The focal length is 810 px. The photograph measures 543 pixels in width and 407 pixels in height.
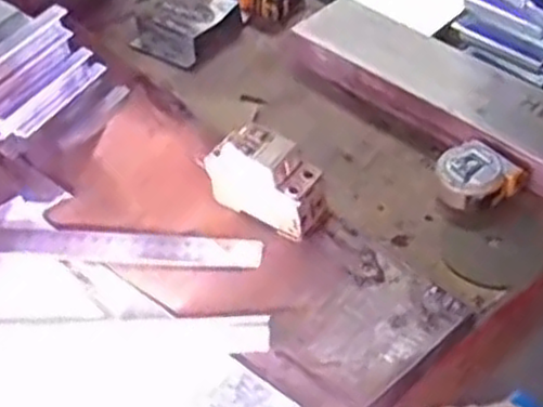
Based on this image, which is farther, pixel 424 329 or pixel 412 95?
pixel 412 95

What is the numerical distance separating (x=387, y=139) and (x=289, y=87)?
0.387 feet

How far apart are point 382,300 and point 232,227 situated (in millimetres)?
136

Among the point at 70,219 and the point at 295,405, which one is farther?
the point at 70,219

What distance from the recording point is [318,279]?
58.2 centimetres

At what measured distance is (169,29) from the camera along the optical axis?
0.811 m

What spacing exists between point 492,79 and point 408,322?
0.263 meters

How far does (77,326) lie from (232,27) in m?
0.397

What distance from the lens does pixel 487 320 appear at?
1.857ft

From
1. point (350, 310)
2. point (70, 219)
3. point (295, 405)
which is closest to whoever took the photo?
point (295, 405)

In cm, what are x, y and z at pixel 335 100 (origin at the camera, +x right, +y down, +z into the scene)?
(6.1, -9.6, 76.8)

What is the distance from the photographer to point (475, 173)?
62.3 cm

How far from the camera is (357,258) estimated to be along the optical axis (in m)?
0.589

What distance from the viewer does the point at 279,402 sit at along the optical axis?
504 mm

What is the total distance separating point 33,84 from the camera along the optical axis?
2.062 ft

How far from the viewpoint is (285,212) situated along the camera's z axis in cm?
59.0

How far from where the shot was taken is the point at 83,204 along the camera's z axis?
0.671m

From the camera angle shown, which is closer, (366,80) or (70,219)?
(70,219)

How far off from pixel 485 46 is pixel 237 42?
24.2cm

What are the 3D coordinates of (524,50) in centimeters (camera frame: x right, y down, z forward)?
(22.1, -13.4, 70.7)

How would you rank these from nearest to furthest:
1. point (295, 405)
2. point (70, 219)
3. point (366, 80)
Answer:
point (295, 405) < point (70, 219) < point (366, 80)

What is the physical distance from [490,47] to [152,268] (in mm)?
365

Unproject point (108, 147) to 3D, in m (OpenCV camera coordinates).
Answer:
(-0.136, -0.046, 0.706)
